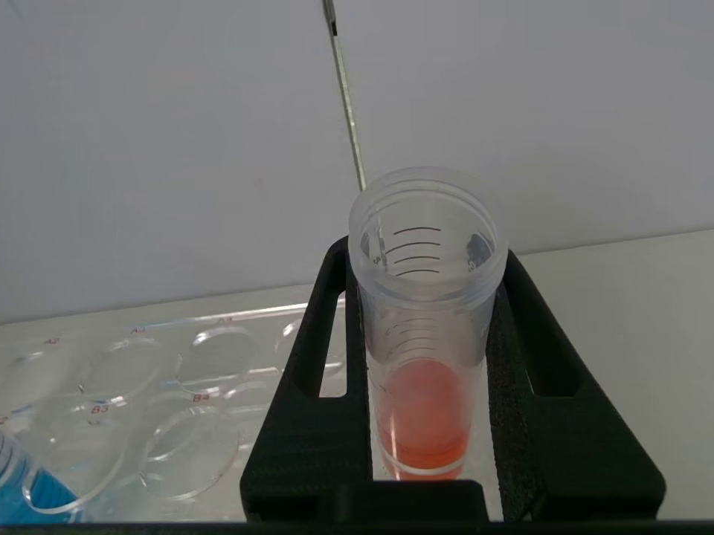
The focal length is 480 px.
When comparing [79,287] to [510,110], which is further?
[79,287]

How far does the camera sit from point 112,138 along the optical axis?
0.26 m

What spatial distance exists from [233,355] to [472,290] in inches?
8.32

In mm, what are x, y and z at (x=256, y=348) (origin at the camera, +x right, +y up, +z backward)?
(-58, -47, -281)

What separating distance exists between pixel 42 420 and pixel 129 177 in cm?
14.4

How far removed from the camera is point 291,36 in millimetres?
223

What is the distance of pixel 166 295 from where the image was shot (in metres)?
0.33

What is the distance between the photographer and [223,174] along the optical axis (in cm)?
27.1

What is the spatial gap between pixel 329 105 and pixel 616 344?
19.8cm

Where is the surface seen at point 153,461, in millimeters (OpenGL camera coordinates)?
(-96, -91, -230)

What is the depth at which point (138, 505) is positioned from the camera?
0.702ft

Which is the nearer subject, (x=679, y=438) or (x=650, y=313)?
(x=679, y=438)

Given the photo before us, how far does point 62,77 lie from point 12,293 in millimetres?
171

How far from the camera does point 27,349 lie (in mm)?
331

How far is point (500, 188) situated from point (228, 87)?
15.6 centimetres

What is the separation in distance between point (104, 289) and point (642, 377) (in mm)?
328

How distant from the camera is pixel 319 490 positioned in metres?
0.07

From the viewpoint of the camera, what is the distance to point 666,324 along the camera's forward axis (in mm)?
254

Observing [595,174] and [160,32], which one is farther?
[595,174]

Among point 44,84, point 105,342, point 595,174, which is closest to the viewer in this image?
point 44,84

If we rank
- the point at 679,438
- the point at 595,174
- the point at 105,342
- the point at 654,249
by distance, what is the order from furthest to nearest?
the point at 105,342 → the point at 654,249 → the point at 595,174 → the point at 679,438

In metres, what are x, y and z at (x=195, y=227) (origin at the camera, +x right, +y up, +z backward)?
(-0.097, 0.024, -0.295)

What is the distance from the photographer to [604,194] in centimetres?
27.2
